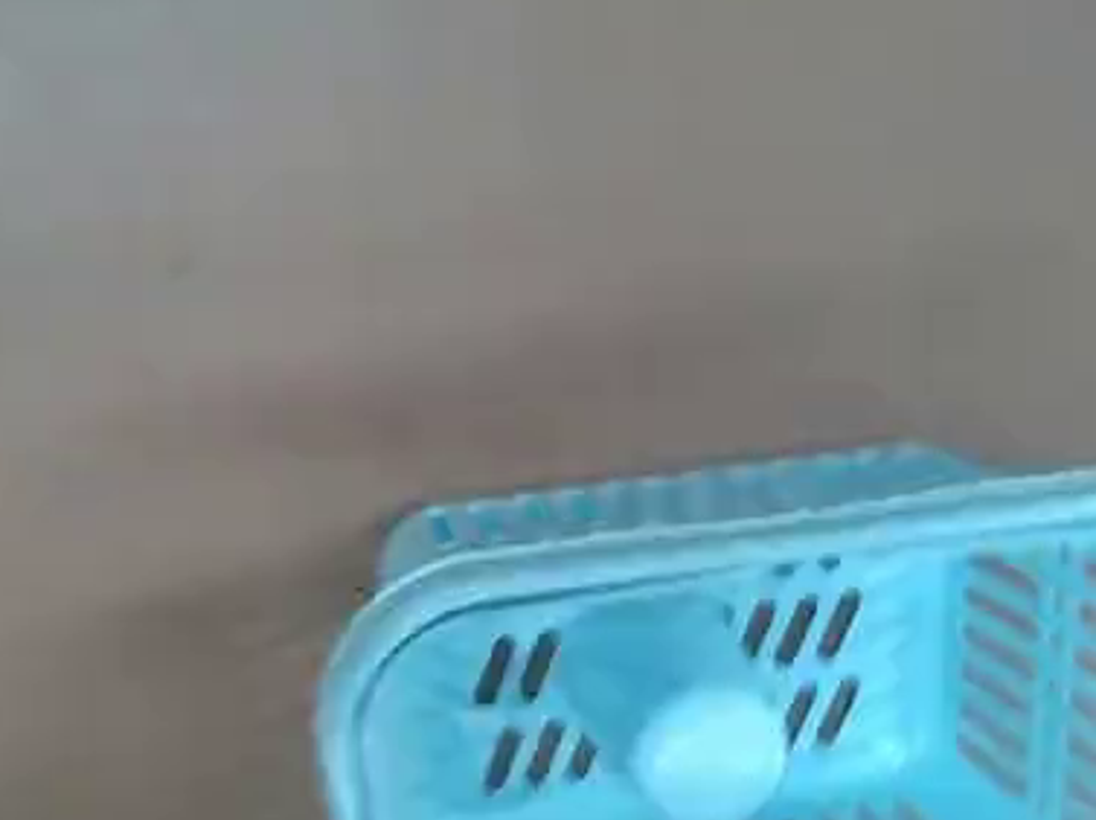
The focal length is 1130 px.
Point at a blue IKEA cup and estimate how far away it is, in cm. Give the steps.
Position in the image: (702, 734)
Edge pixels: (602, 753), (751, 667)
Apparent size = √((751 − 602)² + (753 − 667)²) = 172 px
True size ≈ 6.3 cm
Depth = focal length × true size / apparent size = 1130 × 6.3 / 172 = 41.4 cm
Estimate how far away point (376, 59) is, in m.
0.395
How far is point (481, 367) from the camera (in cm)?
43.2
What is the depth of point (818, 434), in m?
0.447
